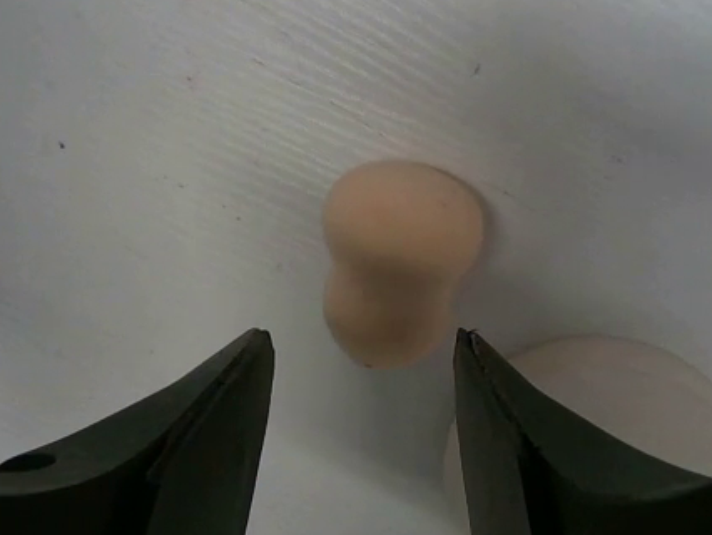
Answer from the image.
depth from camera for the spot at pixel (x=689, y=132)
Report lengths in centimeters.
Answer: 15.1 centimeters or so.
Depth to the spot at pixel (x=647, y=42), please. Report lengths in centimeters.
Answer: Close to 14.6 centimeters.
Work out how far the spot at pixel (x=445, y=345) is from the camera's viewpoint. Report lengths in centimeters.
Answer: Close to 19.1 centimeters.
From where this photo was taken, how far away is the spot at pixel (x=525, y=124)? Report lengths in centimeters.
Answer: About 16.0 centimeters from the camera.
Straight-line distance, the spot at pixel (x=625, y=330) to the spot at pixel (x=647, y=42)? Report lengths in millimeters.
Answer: That's roughly 75 millimeters.
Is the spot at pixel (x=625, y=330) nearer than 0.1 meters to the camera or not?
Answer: Nope.
